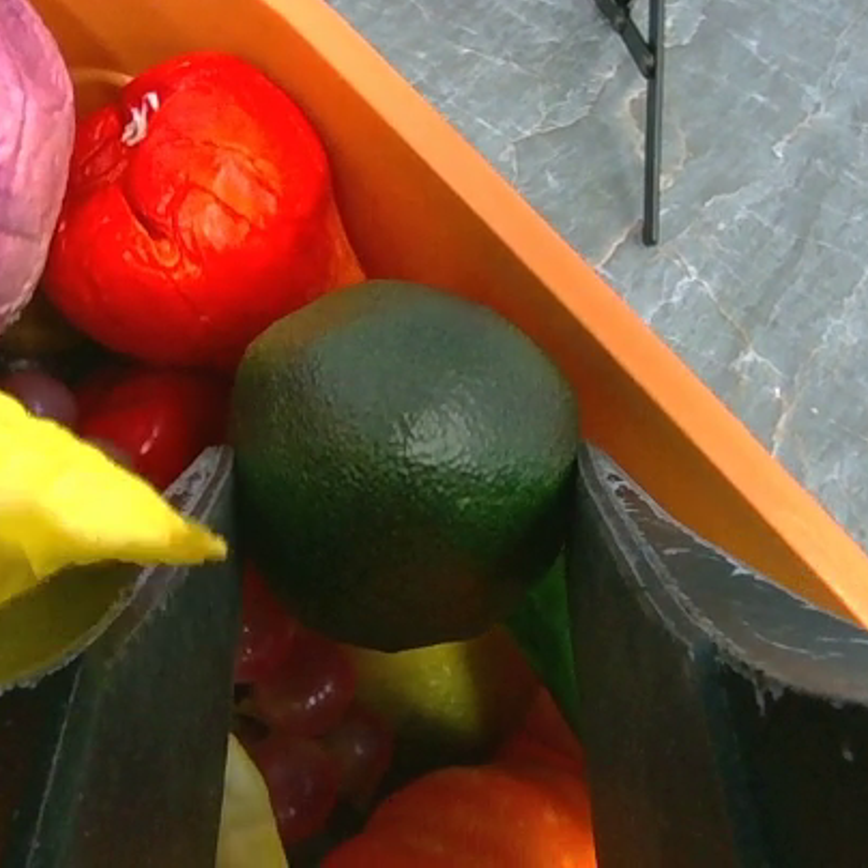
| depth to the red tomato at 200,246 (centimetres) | 16 |
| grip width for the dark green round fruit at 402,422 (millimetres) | 46 |
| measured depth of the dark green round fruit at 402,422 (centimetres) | 12 |
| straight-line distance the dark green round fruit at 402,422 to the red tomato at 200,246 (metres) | 0.06 |
